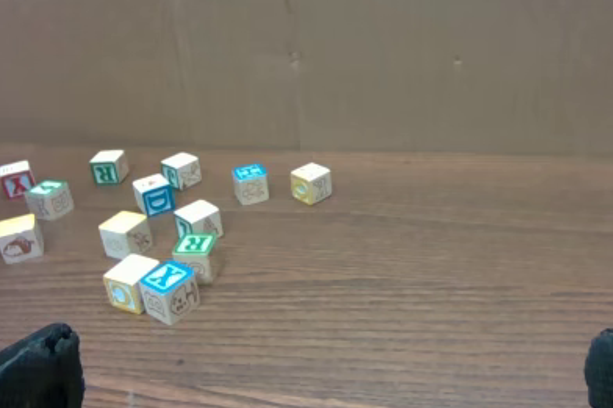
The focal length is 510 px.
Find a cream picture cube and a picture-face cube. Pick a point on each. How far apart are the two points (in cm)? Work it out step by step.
Cream picture cube: pixel (125, 233), depth ≈ 43.4 cm
Picture-face cube: pixel (171, 296), depth ≈ 36.1 cm
Difference across the image ≈ 7.3 cm
Depth difference = 43.4 − 36.1 = 7.3 cm
Straight-line distance = √(difference across the image² + depth difference²) = √(7.3² + 7.3²) = 10.3 cm
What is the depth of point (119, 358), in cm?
34.3
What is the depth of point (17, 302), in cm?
40.1
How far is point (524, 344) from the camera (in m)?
0.341
